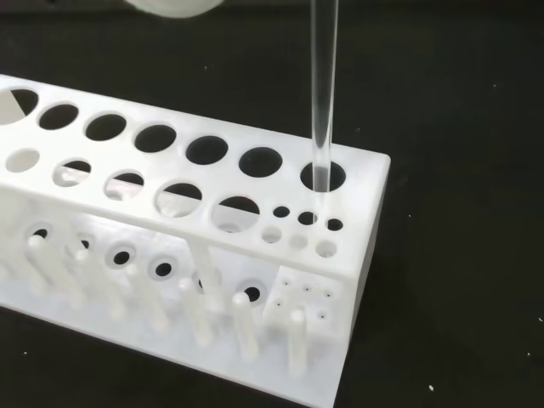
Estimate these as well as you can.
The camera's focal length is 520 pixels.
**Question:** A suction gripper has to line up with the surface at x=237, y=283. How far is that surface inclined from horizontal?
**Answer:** 2 degrees

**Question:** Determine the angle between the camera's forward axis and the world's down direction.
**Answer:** 36 degrees

